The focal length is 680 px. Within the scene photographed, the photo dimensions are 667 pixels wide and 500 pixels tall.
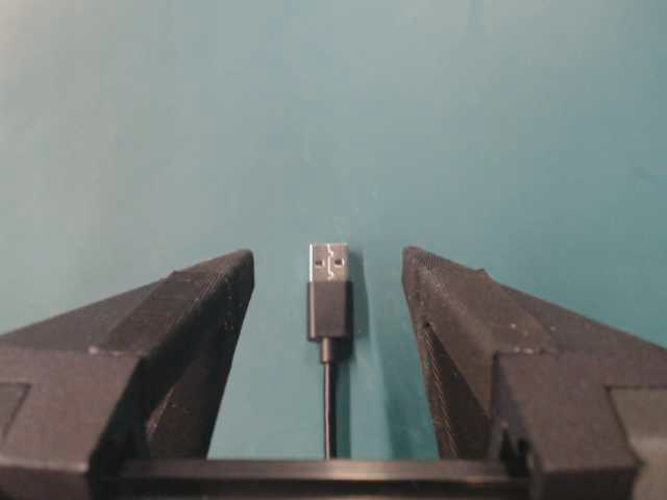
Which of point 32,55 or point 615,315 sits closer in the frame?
point 615,315

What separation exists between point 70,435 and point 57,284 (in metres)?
0.17

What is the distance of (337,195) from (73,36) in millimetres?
129

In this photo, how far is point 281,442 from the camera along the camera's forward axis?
19.1cm

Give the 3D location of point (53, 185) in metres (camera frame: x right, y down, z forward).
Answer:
(-0.098, -0.026, 0.240)

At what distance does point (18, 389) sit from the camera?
0.249 feet

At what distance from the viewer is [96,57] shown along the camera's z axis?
25.9 cm

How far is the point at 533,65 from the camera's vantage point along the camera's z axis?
0.749 ft

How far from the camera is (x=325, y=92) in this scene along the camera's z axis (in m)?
0.24

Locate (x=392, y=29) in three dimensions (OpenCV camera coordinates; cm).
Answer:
(2.2, -8.3, 24.3)

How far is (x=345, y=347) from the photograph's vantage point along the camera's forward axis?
0.20 metres

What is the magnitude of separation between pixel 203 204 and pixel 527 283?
10.7 cm

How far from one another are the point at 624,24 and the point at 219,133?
14.3cm

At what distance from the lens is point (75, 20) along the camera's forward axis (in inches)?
10.49

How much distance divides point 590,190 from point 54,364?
0.563 feet

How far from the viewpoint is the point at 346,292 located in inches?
7.81

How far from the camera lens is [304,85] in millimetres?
240

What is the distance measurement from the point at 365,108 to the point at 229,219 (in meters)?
0.06

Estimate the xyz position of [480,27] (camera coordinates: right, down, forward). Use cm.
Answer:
(5.3, -8.1, 23.7)
